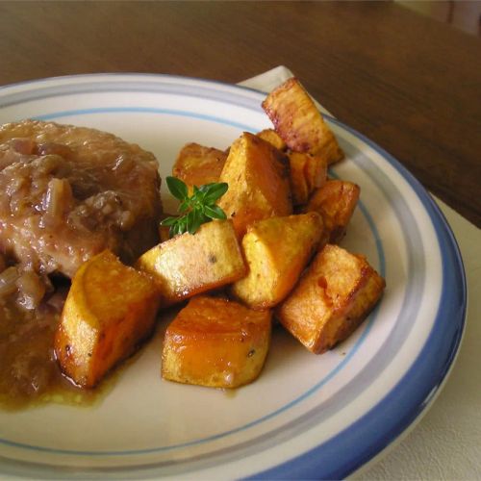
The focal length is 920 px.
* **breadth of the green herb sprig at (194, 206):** 1.1 inches
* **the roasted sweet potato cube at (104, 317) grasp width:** 1.2 inches
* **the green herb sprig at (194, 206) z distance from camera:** 13.8 inches
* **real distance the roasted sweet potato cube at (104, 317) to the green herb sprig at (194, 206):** 2.2 inches
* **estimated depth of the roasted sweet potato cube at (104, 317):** 12.9 inches
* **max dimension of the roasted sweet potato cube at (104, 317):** 1.8 inches
